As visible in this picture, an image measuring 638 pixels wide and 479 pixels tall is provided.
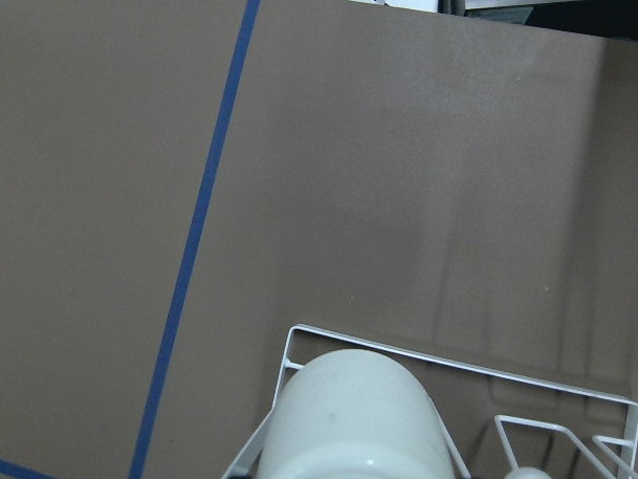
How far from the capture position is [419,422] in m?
0.14

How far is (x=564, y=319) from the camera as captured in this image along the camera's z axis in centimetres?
32.6

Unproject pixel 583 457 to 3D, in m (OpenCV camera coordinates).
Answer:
(0.173, 0.143, 0.320)

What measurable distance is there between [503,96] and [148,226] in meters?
0.28

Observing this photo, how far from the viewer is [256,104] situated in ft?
1.18

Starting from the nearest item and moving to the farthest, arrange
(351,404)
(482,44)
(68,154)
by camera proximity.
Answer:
(351,404)
(482,44)
(68,154)

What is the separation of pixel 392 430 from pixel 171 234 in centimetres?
27.0

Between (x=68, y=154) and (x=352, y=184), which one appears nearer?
(x=352, y=184)

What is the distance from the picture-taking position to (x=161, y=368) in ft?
1.18

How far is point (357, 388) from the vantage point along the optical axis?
0.505 feet

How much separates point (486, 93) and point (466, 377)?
0.20 meters

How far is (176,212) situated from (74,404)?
16.4 centimetres

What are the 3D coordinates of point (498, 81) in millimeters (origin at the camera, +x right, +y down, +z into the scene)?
(125, -111, 340)

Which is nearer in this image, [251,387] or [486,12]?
[251,387]

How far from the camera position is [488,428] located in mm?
327

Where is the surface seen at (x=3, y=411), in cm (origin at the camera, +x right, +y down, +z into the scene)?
(-24.4, 13.3, 37.2)

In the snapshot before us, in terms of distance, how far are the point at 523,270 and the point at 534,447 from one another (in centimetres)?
11.6

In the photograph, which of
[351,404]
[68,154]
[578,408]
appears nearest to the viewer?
[351,404]

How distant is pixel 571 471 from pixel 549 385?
0.06 metres

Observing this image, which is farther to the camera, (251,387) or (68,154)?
(68,154)

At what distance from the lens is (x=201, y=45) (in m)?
0.37

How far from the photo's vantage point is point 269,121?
35.9cm

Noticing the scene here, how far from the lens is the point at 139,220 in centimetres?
36.7
